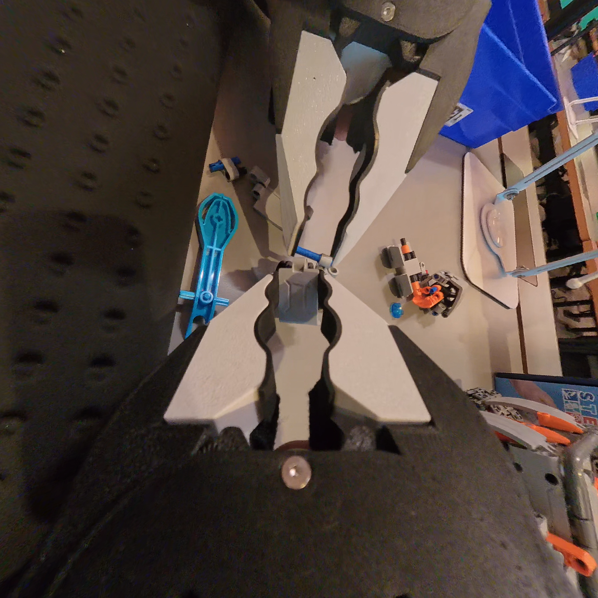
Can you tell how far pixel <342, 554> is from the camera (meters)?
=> I'd say 0.040 m.
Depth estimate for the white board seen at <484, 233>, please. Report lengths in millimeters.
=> It's roughly 377 mm from the lens.
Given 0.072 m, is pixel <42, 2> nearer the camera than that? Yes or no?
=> no
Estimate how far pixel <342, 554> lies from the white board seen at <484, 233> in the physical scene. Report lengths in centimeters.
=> I get 45.5 cm.
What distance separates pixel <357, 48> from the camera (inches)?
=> 5.1 in.
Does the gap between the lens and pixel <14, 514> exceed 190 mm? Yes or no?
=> no
